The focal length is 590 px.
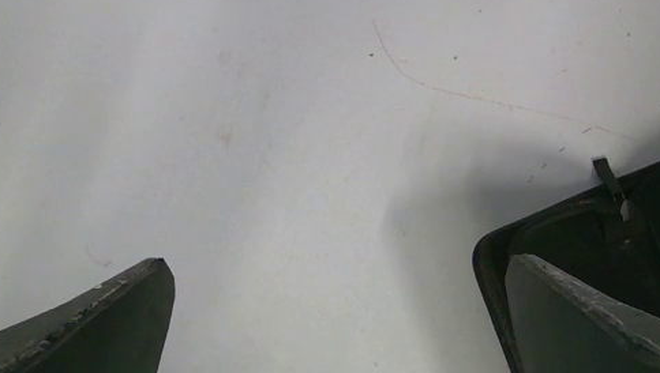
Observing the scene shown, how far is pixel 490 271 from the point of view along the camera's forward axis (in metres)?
0.28

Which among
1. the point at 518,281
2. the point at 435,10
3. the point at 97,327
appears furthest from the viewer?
the point at 435,10

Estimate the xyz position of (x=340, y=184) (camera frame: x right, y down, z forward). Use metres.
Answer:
(0.006, -0.001, 0.328)

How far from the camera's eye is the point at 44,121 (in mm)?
323

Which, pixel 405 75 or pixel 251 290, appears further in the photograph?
pixel 405 75

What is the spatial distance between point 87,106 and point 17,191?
0.193ft

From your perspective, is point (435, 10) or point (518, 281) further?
point (435, 10)

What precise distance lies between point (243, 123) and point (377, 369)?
15.4cm

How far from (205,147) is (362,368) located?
5.82 inches

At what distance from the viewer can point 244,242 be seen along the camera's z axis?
0.32m

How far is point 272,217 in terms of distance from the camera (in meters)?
0.32

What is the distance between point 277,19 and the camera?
1.112ft

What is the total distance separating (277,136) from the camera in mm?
330

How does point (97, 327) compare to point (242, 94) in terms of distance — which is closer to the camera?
point (97, 327)

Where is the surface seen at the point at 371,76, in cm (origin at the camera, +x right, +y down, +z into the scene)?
(2.4, -6.3, 33.8)

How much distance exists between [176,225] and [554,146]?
219 mm

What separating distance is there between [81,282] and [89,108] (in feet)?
0.31

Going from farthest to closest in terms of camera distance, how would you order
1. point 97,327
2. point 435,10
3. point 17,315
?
point 435,10 → point 17,315 → point 97,327

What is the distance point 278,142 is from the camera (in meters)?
0.33

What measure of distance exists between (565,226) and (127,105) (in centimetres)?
24.7

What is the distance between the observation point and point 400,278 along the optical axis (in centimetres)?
32.2

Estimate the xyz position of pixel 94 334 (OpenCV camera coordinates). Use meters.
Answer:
(-0.042, 0.027, 0.105)

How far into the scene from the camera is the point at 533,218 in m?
0.30
